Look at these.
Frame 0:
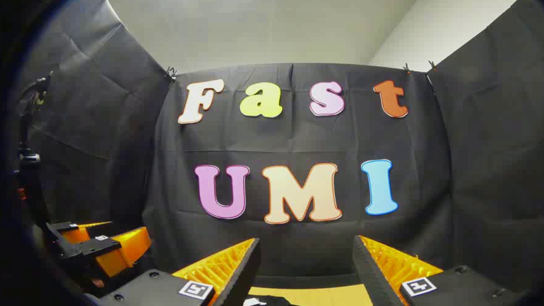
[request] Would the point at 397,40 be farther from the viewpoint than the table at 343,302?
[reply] yes
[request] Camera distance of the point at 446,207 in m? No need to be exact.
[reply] 0.78 m
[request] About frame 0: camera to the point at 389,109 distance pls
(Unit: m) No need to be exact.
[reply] 1.05 m
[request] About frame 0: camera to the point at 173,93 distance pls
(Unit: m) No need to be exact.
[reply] 1.24 m
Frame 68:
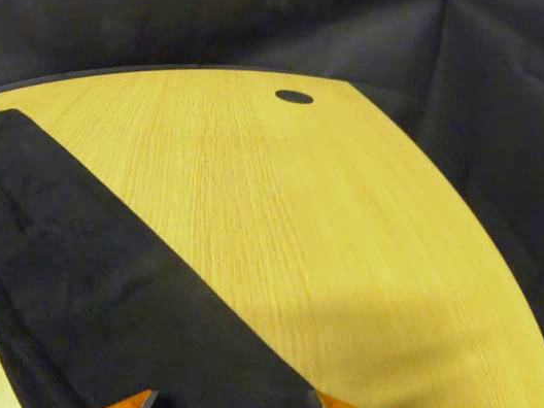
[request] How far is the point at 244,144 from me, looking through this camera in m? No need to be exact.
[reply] 0.33 m
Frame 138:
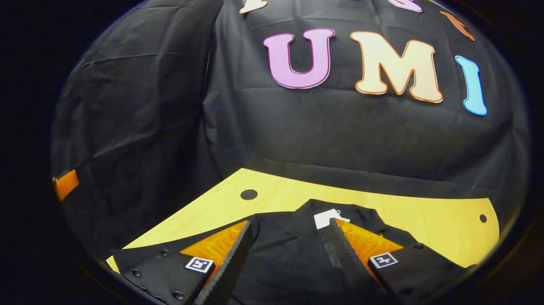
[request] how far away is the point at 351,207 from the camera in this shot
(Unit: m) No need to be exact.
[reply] 0.36 m
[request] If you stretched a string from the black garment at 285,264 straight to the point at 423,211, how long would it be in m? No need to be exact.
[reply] 0.41 m
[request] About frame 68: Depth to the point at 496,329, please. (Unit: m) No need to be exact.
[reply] 0.21 m
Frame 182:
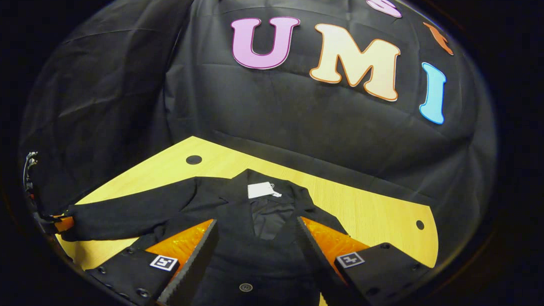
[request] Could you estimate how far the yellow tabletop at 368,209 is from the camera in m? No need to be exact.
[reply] 0.40 m
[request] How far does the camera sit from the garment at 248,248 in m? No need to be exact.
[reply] 0.24 m
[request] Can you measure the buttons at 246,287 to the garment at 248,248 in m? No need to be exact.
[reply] 0.08 m
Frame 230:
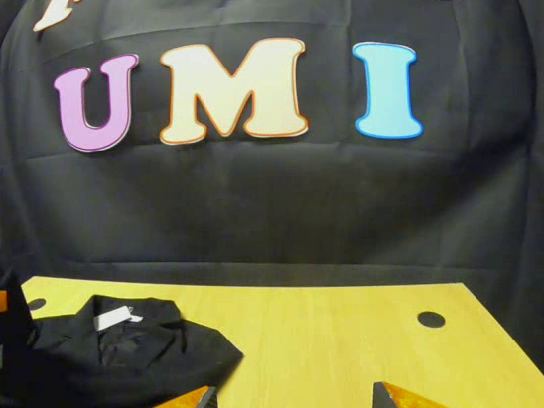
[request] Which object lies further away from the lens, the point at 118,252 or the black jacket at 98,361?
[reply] the point at 118,252
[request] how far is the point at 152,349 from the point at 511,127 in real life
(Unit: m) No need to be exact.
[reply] 1.01 m
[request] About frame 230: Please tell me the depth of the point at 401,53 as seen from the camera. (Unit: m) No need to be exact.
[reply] 0.71 m
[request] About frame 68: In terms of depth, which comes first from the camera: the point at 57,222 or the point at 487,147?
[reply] the point at 57,222
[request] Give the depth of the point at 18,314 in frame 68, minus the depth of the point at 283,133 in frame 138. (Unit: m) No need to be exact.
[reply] -0.56 m
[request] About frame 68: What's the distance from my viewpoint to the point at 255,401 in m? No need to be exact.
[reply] 0.13 m
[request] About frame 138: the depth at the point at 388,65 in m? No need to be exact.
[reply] 0.40 m
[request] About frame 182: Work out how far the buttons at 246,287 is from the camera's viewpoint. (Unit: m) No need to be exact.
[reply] 0.16 m
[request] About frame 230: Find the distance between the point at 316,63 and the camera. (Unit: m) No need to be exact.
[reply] 0.73 m
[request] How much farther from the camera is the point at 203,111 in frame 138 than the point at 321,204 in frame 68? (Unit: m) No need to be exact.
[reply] 0.55 m
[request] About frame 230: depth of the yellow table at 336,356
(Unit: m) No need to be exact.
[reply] 0.41 m
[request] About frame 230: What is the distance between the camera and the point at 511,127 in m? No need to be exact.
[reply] 0.71 m
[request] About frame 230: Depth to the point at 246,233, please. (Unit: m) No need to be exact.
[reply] 0.83 m
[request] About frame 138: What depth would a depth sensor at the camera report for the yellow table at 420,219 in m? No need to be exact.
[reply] 0.26 m
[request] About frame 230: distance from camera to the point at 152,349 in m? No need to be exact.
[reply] 0.41 m
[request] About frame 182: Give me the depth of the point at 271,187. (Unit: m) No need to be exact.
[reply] 0.41 m
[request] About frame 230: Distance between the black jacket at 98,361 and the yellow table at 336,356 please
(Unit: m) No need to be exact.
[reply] 0.36 m
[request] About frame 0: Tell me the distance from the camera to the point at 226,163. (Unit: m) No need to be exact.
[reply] 1.03 m
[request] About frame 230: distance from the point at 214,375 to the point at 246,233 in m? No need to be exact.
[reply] 0.50 m
